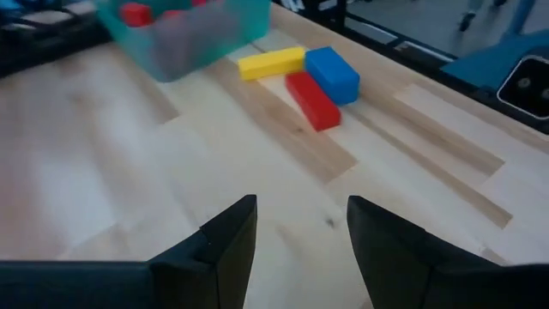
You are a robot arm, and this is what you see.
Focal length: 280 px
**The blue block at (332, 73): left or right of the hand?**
Right

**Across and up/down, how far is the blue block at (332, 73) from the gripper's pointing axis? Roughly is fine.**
Right by 4 centimetres; up by 4 centimetres

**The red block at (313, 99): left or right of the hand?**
Right

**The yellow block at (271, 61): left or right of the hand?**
Left

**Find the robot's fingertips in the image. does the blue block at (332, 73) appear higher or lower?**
Higher

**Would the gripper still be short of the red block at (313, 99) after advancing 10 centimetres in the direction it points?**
Yes

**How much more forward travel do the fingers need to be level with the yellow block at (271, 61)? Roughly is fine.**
23 centimetres

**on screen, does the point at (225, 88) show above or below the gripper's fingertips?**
Above

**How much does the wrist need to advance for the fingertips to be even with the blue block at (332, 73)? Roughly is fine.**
18 centimetres

